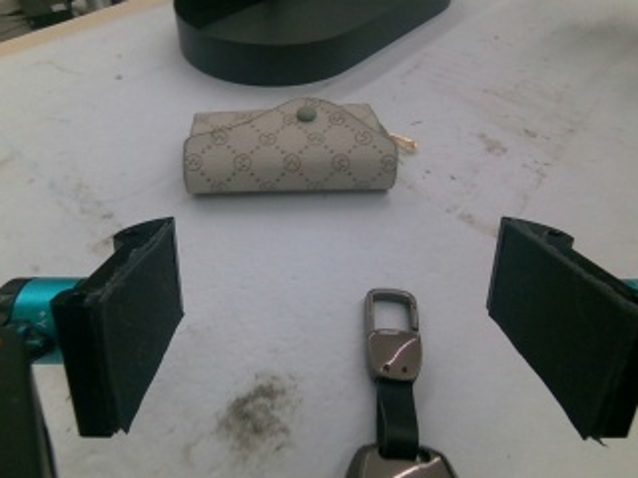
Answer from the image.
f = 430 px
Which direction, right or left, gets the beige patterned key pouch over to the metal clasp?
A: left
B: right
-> B: right
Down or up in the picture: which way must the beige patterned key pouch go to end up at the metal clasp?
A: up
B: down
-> B: down
